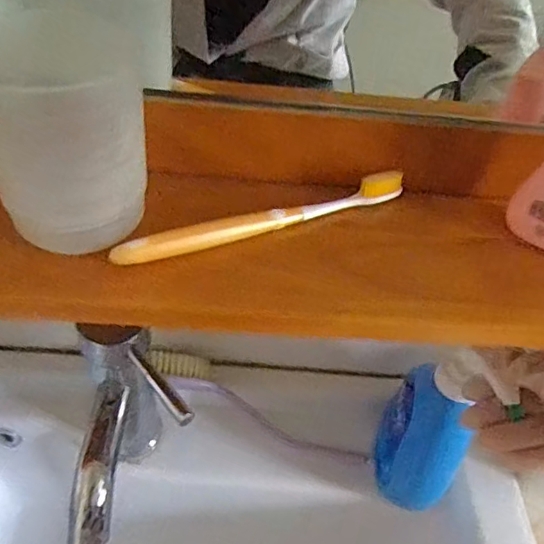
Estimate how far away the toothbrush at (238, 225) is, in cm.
32.4
